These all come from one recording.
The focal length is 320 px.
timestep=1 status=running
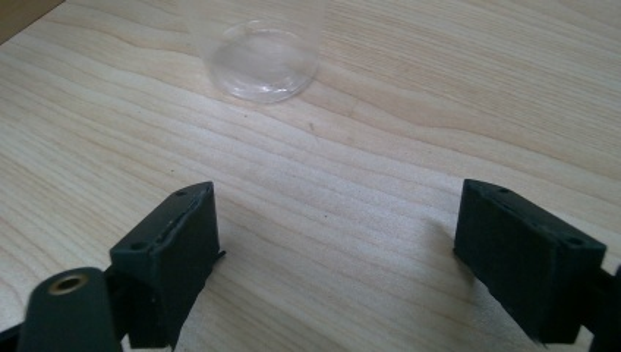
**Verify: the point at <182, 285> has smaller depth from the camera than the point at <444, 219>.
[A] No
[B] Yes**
B

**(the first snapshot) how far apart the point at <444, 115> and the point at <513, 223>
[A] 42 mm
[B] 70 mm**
B

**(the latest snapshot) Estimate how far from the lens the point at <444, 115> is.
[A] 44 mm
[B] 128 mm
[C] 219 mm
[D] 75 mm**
B

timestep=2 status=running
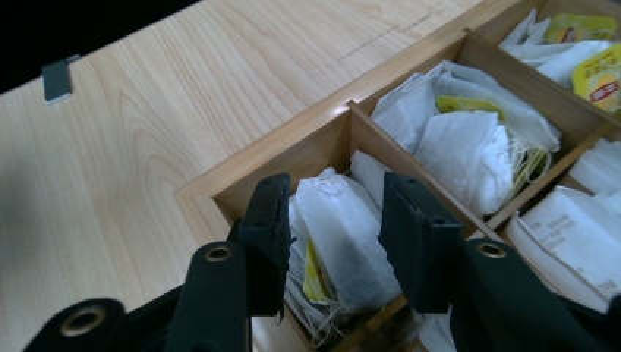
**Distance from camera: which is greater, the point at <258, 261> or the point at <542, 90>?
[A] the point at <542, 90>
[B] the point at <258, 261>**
A

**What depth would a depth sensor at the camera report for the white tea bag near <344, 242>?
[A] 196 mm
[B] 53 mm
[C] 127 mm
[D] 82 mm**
C

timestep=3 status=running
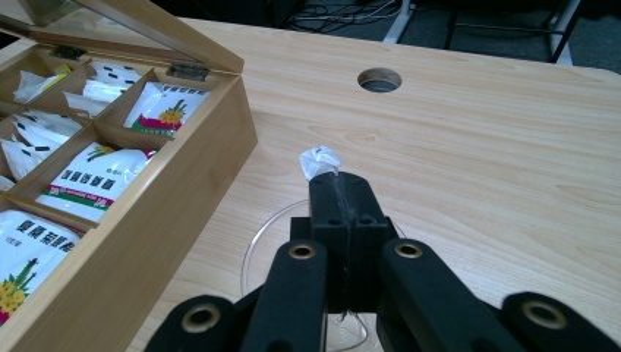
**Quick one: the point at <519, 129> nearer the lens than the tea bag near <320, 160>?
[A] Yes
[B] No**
B

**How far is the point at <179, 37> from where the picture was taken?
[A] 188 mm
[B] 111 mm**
A

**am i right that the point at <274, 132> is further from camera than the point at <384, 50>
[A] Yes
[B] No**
B

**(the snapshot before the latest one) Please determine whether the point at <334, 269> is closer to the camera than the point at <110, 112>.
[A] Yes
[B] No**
A

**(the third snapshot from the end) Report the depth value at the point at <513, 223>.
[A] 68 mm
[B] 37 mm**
A

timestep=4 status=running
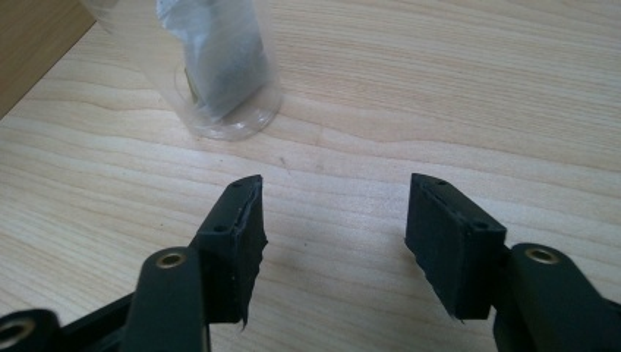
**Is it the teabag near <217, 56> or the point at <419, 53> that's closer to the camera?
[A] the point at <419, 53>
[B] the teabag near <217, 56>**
B

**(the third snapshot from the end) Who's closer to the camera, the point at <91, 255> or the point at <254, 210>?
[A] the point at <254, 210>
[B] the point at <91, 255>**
A

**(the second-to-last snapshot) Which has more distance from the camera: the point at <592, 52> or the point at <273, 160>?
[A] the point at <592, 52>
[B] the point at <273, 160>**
A

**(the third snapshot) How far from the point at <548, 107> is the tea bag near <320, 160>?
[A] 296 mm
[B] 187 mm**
A

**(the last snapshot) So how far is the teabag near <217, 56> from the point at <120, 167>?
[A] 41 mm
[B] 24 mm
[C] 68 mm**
C

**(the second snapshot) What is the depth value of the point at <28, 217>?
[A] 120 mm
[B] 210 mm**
B

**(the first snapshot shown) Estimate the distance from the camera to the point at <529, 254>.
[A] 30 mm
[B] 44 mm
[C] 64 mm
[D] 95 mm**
C

